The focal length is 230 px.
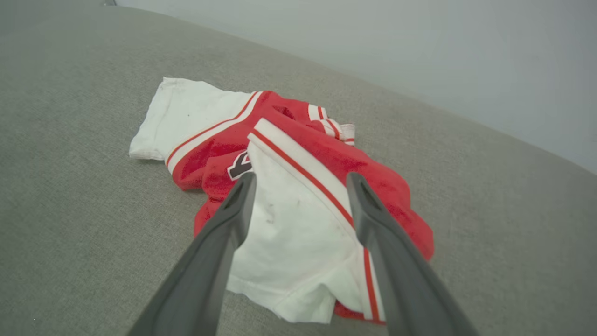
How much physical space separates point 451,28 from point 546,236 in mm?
399

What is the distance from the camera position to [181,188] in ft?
0.657

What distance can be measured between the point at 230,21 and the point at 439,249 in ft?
2.286

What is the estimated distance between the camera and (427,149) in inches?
11.18

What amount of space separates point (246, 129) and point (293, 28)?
0.450m

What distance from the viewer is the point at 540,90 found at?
0.428 m

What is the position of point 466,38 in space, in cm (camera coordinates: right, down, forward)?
(33.0, -24.9, 42.8)

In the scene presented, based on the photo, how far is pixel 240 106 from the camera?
0.273 m

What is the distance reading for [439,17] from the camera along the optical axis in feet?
1.393

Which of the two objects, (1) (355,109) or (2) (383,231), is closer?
(2) (383,231)

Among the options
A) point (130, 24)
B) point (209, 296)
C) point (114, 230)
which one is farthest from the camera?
point (130, 24)

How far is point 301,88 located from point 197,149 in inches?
7.41

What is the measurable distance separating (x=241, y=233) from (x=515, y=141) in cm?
44.8

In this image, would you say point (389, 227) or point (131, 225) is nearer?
point (389, 227)

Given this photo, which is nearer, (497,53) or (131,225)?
(131,225)

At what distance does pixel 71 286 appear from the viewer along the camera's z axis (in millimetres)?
163

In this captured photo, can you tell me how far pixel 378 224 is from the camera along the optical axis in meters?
0.077

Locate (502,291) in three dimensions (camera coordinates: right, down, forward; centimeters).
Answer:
(17.8, 10.9, 18.7)

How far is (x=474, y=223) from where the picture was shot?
0.224m

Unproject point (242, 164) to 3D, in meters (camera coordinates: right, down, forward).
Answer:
(-0.040, -0.001, 0.165)

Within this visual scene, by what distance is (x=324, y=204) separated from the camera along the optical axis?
0.146 m

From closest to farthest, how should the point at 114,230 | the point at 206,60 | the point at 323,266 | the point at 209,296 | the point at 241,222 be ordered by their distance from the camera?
the point at 209,296
the point at 241,222
the point at 323,266
the point at 114,230
the point at 206,60

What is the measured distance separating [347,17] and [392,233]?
21.63 inches
